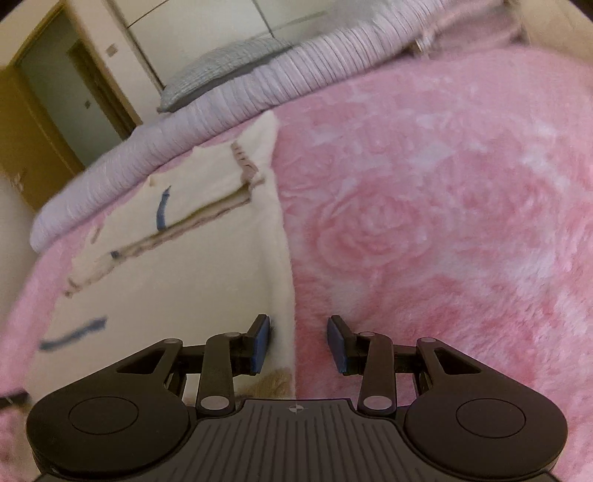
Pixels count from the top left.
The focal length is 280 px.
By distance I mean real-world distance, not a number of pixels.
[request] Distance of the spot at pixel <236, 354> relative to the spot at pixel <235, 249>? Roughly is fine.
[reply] 155 mm
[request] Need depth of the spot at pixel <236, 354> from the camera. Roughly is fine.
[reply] 93 mm
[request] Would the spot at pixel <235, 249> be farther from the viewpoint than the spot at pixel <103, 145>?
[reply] no
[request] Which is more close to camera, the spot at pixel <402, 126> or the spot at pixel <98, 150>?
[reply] the spot at pixel <402, 126>
